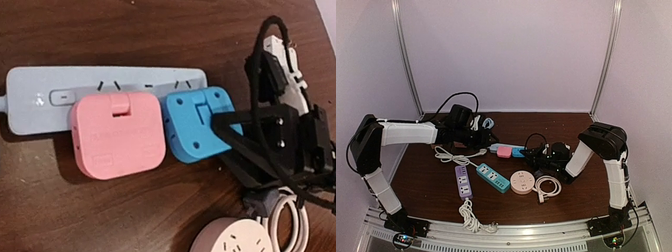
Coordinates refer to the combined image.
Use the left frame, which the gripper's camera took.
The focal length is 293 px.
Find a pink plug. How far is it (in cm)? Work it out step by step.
Location: (115, 136)
Opposite edges: (112, 93), (123, 176)
Apparent size = √((123 - 112)² + (176 - 93)²) = 84 px
True size ≈ 5.4 cm
Depth = focal length · true size / apparent size = 293 · 5.4 / 84 = 18.8 cm
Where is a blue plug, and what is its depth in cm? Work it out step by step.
Location: (195, 124)
Opposite edges: (195, 91), (204, 159)
Apparent size = √((204 - 195)² + (159 - 91)²) = 69 px
True size ≈ 5.6 cm
Depth = focal length · true size / apparent size = 293 · 5.6 / 69 = 23.8 cm
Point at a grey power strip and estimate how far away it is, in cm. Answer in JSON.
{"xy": [46, 89], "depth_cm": 16.8}
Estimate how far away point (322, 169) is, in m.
0.23
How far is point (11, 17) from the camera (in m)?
0.19
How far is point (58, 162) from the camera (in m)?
0.20
